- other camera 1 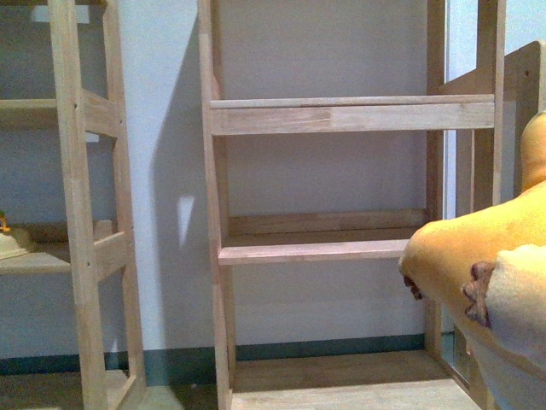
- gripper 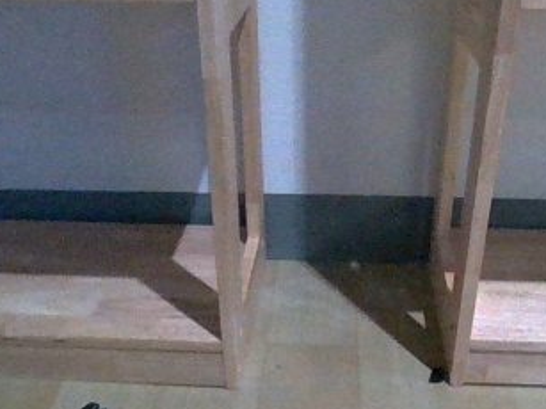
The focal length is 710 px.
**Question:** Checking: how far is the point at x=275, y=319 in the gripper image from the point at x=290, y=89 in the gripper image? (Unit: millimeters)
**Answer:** 323

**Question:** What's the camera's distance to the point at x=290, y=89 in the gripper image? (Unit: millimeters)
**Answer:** 1020

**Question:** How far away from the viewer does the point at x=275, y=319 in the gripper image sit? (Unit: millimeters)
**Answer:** 1002

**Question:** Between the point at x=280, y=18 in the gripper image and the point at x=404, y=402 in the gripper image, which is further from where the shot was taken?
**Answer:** point at x=280, y=18 in the gripper image

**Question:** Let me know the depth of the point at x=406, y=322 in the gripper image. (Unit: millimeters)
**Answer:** 988

